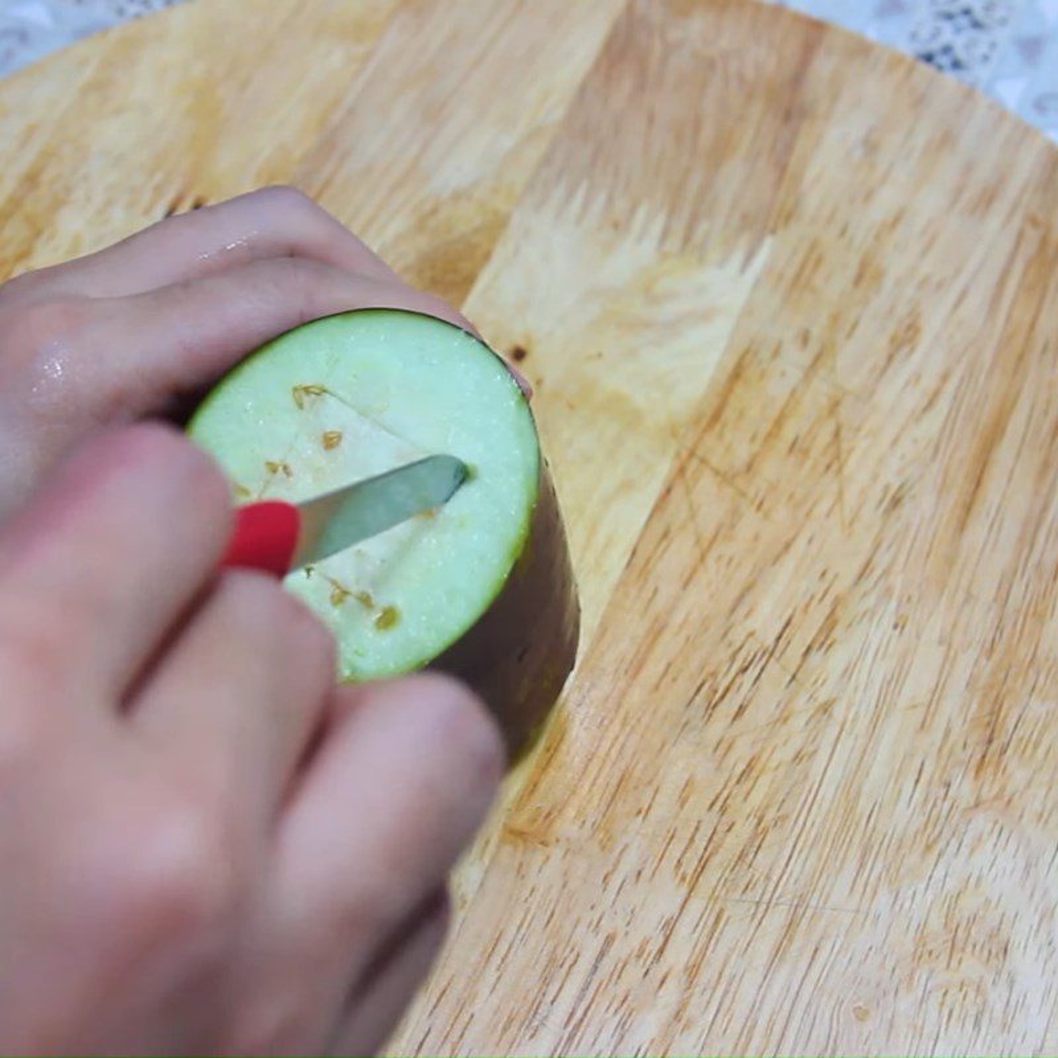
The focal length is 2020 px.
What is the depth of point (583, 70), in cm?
51.3
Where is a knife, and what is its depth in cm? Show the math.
Location: (337, 516)
Opposite edges: (221, 561), (467, 471)
Span in the image = sqrt((467 - 221)^2 + (561 - 471)^2) = 262 px
True span ≈ 4.3 cm
Depth = focal length * true span / span in the image = 2020 * 4.3 / 262 = 33.2 cm
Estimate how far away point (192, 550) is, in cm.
28.1
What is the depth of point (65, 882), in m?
0.266
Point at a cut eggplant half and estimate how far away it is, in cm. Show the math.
Location: (442, 556)
Opposite edges: (295, 329), (553, 702)
Span in the image = sqrt((553 - 295)^2 + (702 - 329)^2) = 454 px
True span ≈ 8.5 cm
Depth = focal length * true span / span in the image = 2020 * 8.5 / 454 = 37.8 cm
